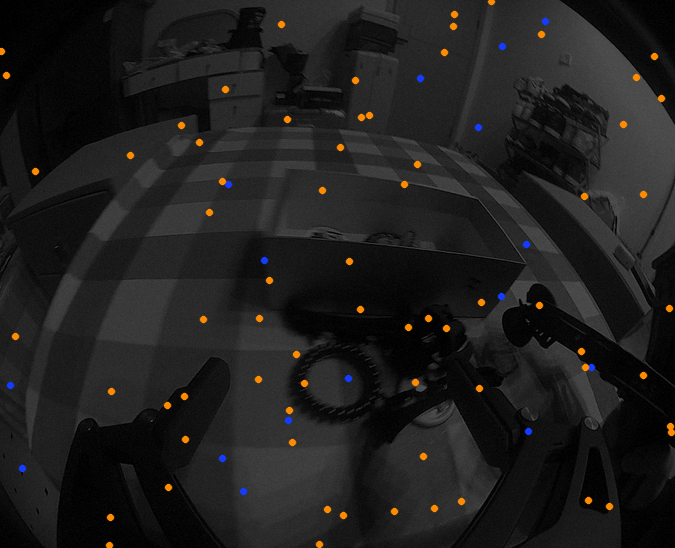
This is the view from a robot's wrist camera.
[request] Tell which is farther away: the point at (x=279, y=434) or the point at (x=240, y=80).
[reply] The point at (x=240, y=80)
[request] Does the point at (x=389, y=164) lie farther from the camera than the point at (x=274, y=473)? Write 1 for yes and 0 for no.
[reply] 1
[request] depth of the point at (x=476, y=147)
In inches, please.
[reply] Approx. 73.8 inches
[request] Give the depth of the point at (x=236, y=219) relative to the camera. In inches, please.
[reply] Approx. 9.8 inches
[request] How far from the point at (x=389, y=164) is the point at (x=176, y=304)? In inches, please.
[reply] Approx. 15.3 inches
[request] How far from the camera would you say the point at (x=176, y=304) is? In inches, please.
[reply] Approx. 6.8 inches
